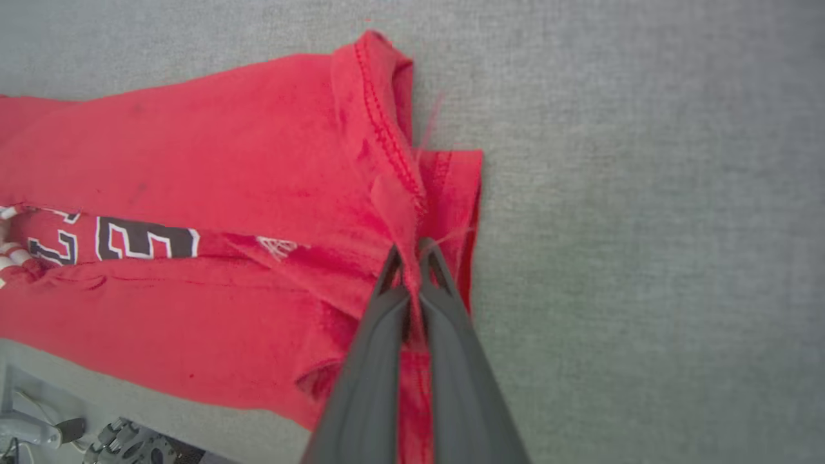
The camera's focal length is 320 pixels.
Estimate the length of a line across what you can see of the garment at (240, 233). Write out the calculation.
Real size ≈ 16.4 cm
Opposite edges: (240, 68), (240, 407)
Apparent size = 407 - 68 = 339 px
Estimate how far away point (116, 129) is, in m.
0.166
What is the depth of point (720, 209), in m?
0.105
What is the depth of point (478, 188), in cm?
12.4
